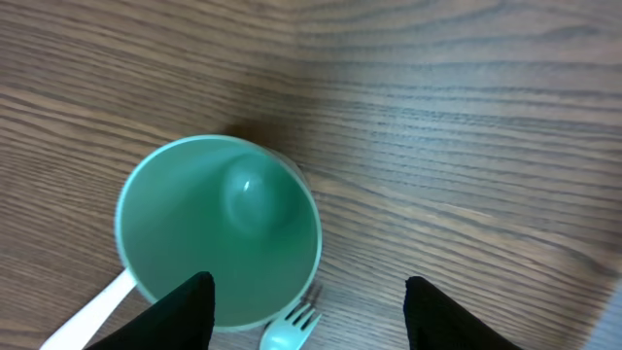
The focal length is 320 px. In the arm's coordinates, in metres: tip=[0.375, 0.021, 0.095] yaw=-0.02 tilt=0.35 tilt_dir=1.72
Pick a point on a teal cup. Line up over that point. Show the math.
Teal cup: at (219, 217)
Spot straight below the gripper: (313, 259)
Gap right in the image ≈ -0.060 m
Gap up in the image ≈ -0.001 m
Image right, in the arm's axes = (cos(yaw), sin(yaw)) = (cos(-0.02), sin(-0.02)) = (1.000, -0.020)
Image up, in the arm's axes = (-sin(yaw), cos(yaw)) = (0.020, 1.000)
Move = gap right · image right + gap up · image up = -0.060 · (1.000, -0.020) + (-0.001) · (0.020, 1.000) = (-0.060, 0.000) m
New position = tip + move = (0.375, 0.021) + (-0.060, 0.000) = (0.315, 0.021) m
Distance to move = √((-0.060)² + 0.000²) = 0.060 m
Lined up to begin with (within 0.02 m)? 0.060 ≥ 0.02, so no
